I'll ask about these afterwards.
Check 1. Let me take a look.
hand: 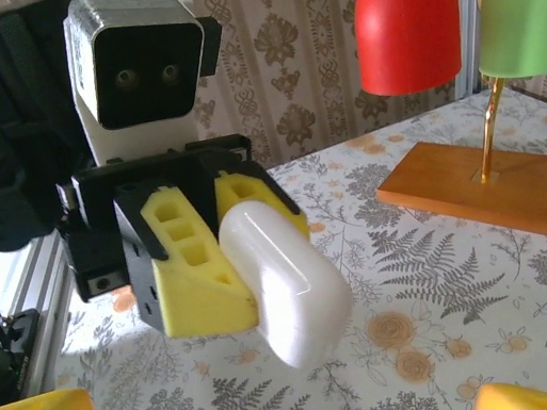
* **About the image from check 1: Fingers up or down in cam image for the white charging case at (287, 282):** up
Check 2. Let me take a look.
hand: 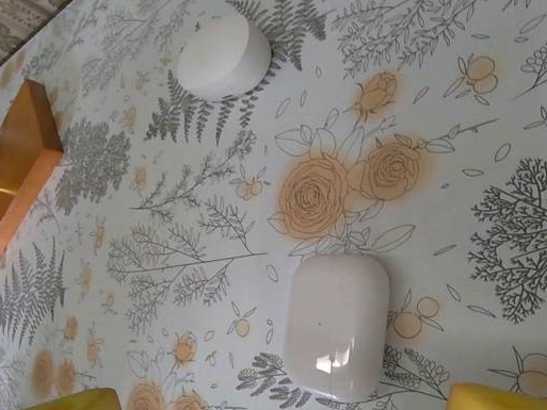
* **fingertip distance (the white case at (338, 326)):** 3 inches
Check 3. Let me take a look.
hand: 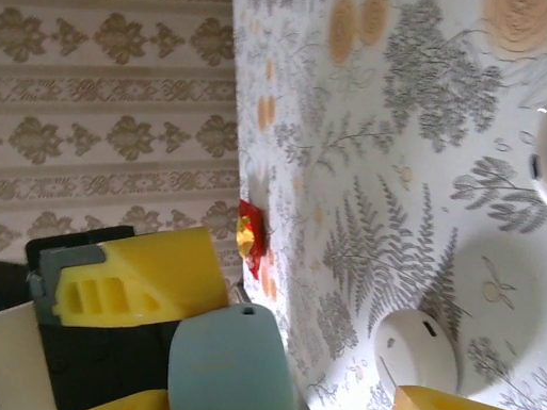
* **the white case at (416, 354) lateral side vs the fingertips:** right
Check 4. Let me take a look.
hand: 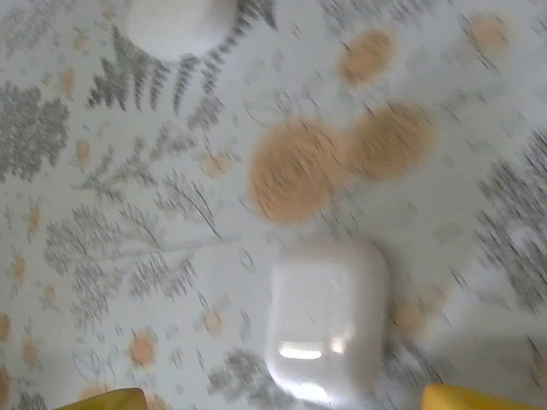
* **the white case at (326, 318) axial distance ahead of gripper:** 2 inches
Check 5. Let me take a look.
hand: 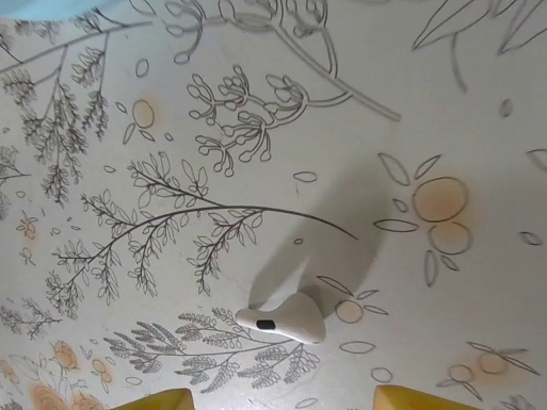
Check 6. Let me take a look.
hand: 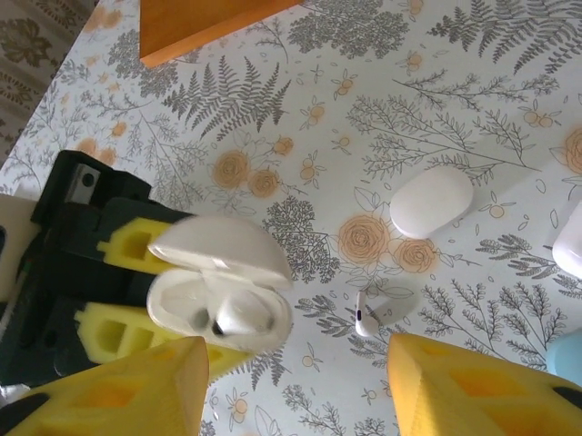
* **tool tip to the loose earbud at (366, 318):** 7 inches
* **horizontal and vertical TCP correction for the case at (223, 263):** left: 1 inch, up: 1 inch
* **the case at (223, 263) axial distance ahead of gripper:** 1 inch
